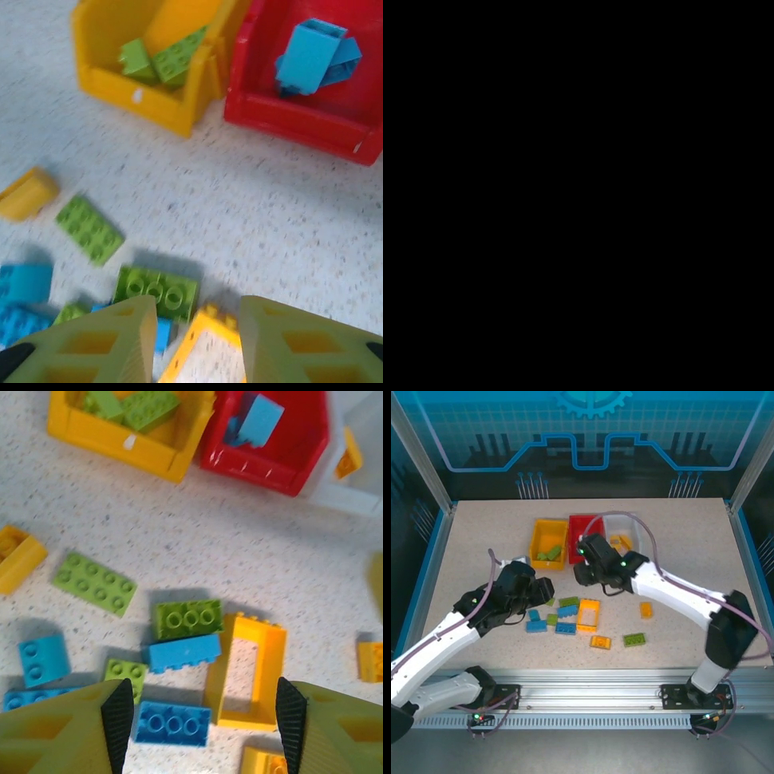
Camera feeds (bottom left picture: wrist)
I need to line up with the dark green brick @ <188, 618>. How far sideways?
1.6 centimeters to the left
What forward distance along the approach axis separates the fingertips from the blue block @ <183, 652>?
approximately 13.8 centimeters
Please estimate how far the dark green brick @ <188, 618> lies ahead of the gripper tips along its pointing axis.
approximately 16.8 centimeters
What's the approach distance from the fingertips to the flat green plate @ <95, 582>?
approximately 16.4 centimeters
Looking at this frame, should the TCP go left to align with the blue block @ <183, 652>?
yep
Relative to my gripper, is the tilted yellow brick @ <3, 558> on the left or the right?
left
How far forward must the end effector still travel before its fingertips draw level with the small blue cube @ <43, 659>?
approximately 10.0 centimeters
Is the small blue cube @ <43, 659> sitting left or right of the fingertips?
left
